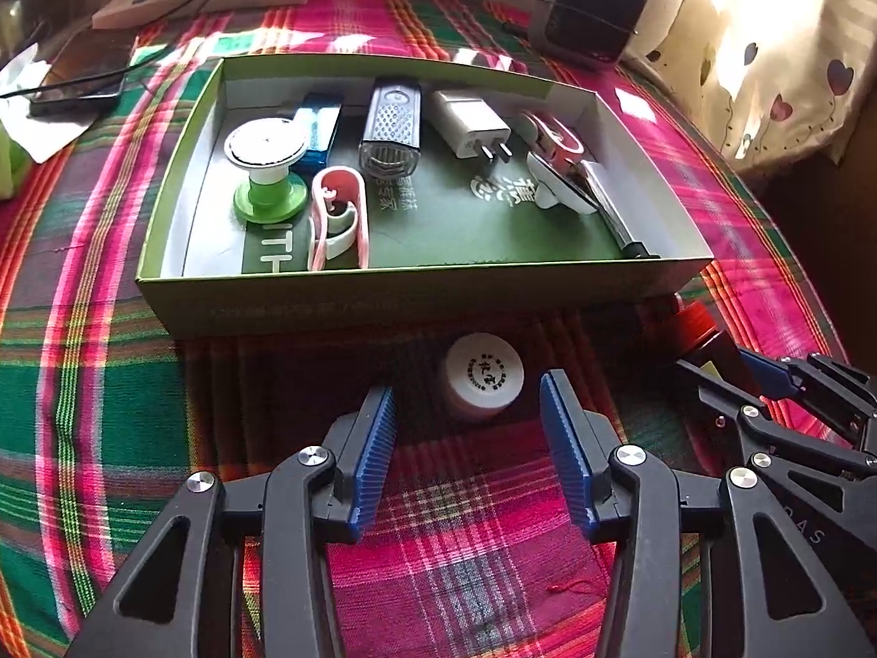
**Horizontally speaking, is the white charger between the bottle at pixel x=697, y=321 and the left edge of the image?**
Yes.

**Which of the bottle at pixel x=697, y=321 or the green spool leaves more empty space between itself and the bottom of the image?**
The green spool.

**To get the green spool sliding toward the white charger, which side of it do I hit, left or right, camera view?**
Left.

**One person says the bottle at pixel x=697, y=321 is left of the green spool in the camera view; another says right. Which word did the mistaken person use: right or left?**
Left.

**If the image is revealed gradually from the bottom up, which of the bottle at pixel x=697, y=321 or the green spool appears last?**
The green spool.

